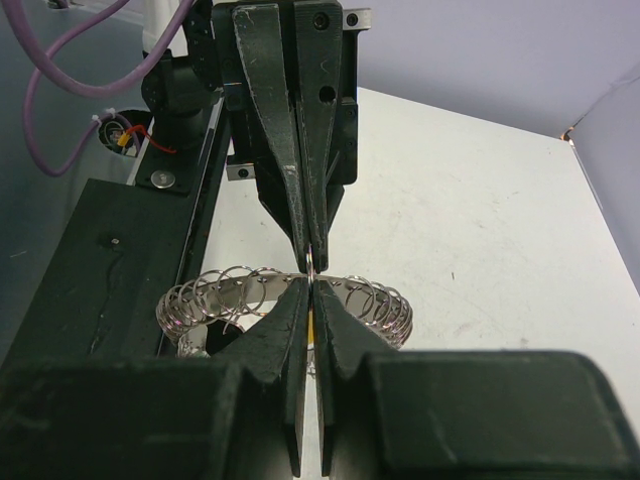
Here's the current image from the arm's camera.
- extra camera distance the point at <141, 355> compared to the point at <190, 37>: 0.069 m.
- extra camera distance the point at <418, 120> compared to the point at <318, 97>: 0.571 m.
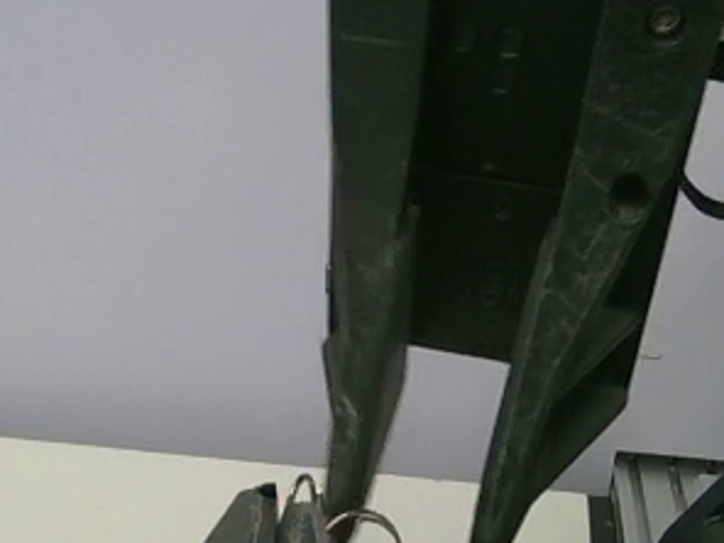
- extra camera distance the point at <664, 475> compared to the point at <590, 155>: 0.550 m.
